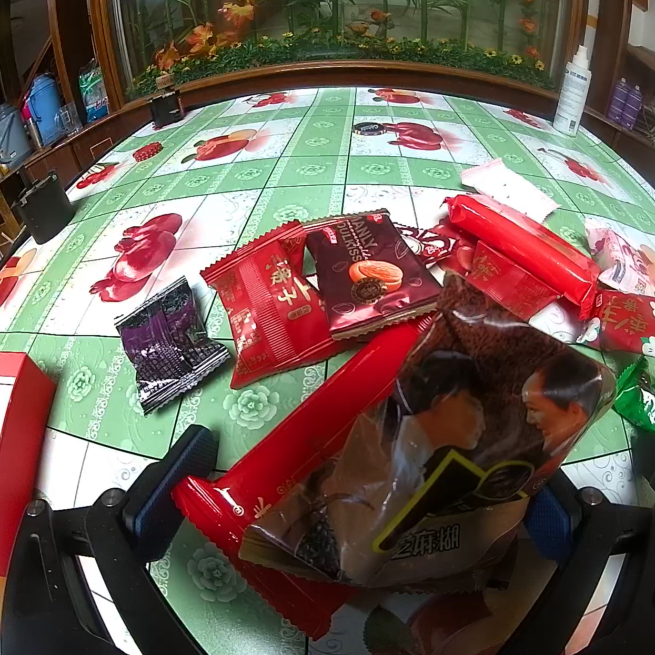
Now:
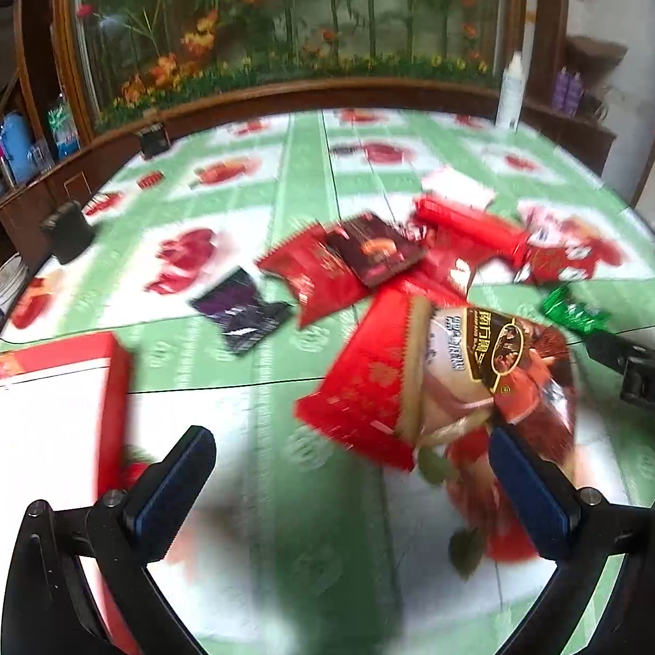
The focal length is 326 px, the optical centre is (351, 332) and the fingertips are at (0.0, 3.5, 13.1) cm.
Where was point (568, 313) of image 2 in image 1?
[643, 407]
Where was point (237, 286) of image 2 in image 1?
[163, 314]
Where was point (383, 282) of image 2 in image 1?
[370, 333]
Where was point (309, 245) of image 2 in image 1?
[268, 262]
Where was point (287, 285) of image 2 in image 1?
[229, 319]
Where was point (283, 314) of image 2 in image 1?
[213, 363]
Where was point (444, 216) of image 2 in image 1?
[487, 227]
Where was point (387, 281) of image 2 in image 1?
[377, 331]
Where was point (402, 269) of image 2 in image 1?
[405, 317]
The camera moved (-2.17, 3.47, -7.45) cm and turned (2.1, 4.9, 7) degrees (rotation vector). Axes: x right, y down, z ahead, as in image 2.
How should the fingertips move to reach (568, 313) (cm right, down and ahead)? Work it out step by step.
Match in image 1: (643, 407)
Lens distortion: too large to triangulate
Estimated depth ≈ 18.6 cm
Right of the camera ≈ 14.9 cm
Down from the camera ≈ -1.3 cm
From the fingertips = (right, down, depth) - fingertips = (14.9, -1.3, 18.6) - (0.0, 3.5, 13.1) = (14.9, -4.8, 5.5) cm
Would closing now pinch that exact spot? no
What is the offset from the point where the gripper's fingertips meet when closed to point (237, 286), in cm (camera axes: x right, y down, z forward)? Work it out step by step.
Match in image 1: (163, 314)
Lens distortion: too large to triangulate
Estimated depth ≈ 19.9 cm
Right of the camera ≈ -7.3 cm
Down from the camera ≈ -3.0 cm
From the fingertips = (right, down, depth) - fingertips = (-7.3, -3.0, 19.9) - (0.0, 3.5, 13.1) = (-7.3, -6.5, 6.8) cm
Would closing now pinch that exact spot? no
